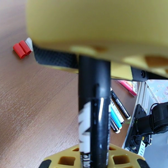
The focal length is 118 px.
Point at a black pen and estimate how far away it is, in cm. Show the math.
Location: (94, 106)
Endpoints: (78, 112), (109, 112)
Span in the image = 109 − 78 = 31 px
Physical span ≈ 1.3 cm
Depth = focal length × physical span / span in the image = 118 × 1.3 / 31 = 4.9 cm
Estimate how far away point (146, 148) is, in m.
0.373
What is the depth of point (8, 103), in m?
0.165
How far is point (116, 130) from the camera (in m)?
0.300
